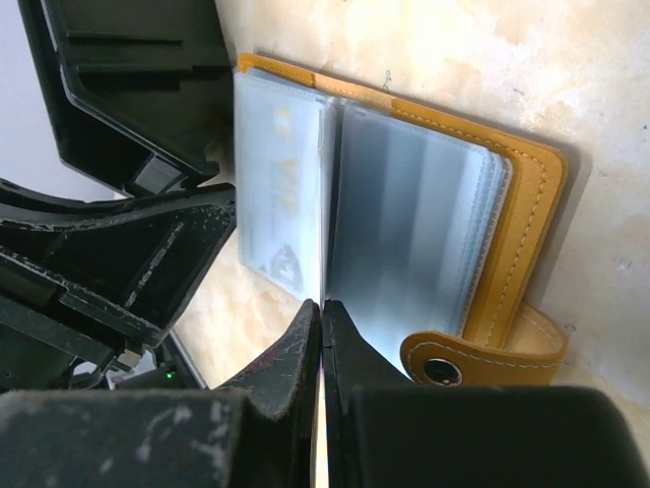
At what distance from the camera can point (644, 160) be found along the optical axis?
88mm

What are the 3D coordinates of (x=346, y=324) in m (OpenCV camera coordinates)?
(0.006, 0.022, 0.117)

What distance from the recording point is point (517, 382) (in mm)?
106

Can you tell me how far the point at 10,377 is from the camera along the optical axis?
19.6 centimetres

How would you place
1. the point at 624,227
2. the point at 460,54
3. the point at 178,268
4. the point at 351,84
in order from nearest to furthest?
the point at 624,227 < the point at 460,54 < the point at 351,84 < the point at 178,268

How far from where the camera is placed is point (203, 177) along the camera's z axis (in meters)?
0.215

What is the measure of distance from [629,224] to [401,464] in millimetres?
89

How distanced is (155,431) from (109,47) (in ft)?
0.662

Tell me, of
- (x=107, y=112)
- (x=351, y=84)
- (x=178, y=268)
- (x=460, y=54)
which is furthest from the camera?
(x=178, y=268)

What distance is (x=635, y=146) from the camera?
88mm

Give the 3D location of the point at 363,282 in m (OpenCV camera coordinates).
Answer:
(0.014, 0.014, 0.164)

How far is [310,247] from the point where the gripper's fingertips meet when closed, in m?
0.041

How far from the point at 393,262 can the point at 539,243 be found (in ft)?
0.171

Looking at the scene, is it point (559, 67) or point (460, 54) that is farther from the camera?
point (460, 54)

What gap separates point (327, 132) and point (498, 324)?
0.283 feet

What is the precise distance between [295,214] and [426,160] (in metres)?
0.072

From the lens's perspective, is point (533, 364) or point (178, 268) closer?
point (533, 364)

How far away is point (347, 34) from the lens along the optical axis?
15.3 centimetres

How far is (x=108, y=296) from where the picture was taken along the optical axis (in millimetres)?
200

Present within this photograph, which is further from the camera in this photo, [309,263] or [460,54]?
[309,263]

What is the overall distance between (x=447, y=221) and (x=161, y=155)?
0.461 feet

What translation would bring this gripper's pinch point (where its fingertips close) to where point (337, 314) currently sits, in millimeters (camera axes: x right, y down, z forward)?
(3, -1, -23)

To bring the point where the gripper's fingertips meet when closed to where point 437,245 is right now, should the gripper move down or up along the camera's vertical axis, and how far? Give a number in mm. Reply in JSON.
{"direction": "up", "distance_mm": 21}

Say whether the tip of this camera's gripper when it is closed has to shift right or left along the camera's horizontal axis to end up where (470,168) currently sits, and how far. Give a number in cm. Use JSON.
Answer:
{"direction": "right", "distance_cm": 3.9}

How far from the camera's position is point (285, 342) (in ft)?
0.339

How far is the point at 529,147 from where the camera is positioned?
104mm

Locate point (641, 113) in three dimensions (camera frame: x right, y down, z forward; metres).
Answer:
(0.064, -0.026, 0.086)
